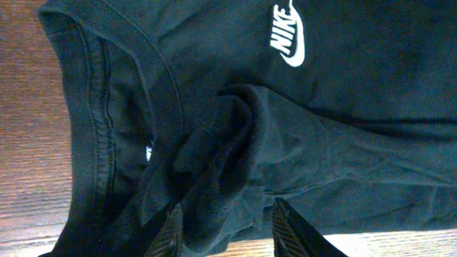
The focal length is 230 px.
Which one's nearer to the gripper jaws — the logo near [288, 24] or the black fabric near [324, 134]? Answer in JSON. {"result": "black fabric"}
